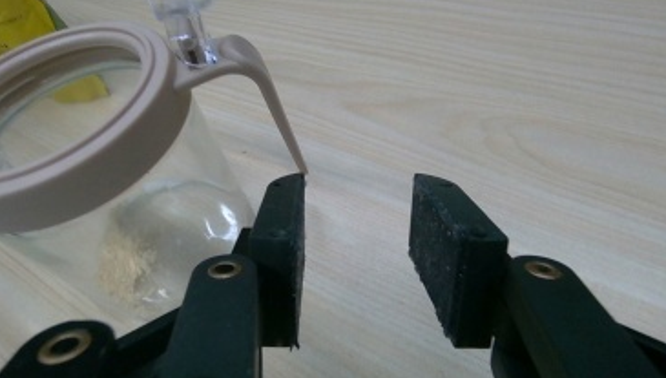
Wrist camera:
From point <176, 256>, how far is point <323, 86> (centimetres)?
About 13.8 cm
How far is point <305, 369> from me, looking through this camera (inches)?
About 5.9 in
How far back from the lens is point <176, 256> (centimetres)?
About 16.5 cm
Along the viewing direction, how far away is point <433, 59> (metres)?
About 0.249 m
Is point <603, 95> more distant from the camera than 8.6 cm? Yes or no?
Yes
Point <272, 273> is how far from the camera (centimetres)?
About 7.6 cm
